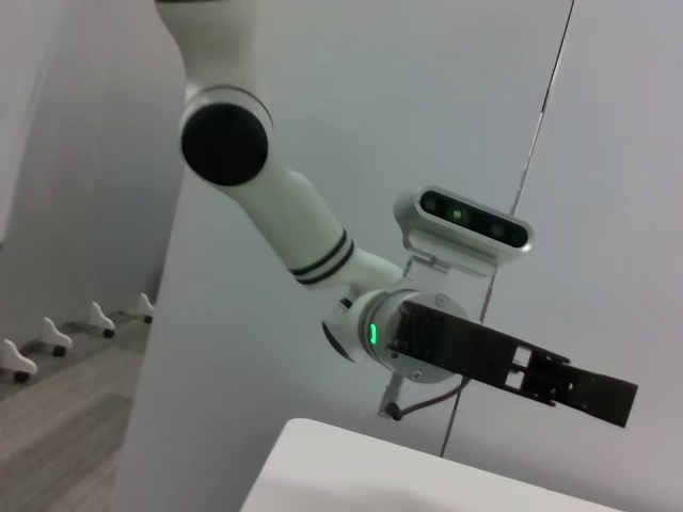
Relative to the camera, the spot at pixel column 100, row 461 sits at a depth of 221 cm.
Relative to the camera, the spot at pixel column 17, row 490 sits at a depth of 192 cm.
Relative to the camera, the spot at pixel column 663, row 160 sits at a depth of 74 cm.
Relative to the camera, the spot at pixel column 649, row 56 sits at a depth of 73 cm.
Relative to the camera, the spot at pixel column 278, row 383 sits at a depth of 85 cm.
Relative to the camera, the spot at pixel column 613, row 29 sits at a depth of 73 cm.
